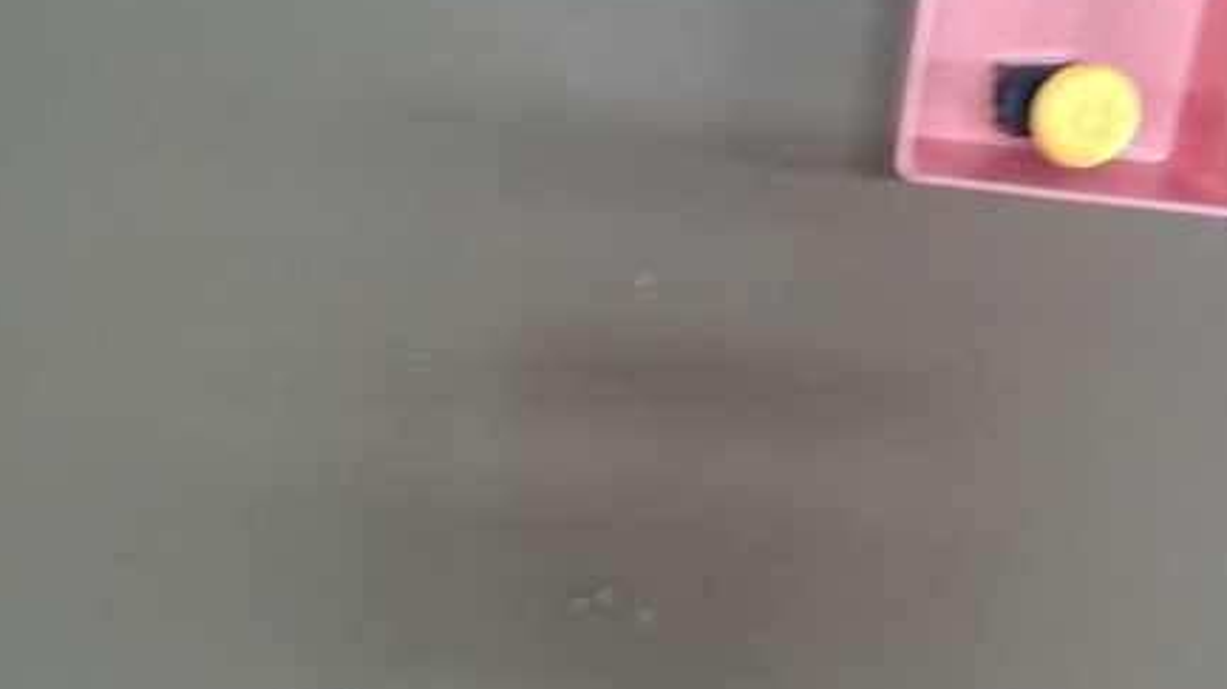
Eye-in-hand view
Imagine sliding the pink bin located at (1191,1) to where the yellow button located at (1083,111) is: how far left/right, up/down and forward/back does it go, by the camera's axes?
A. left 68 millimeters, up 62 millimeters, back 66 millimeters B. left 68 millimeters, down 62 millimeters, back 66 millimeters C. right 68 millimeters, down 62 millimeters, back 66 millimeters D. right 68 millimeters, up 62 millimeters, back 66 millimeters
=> B. left 68 millimeters, down 62 millimeters, back 66 millimeters
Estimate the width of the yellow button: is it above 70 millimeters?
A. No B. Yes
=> A. No
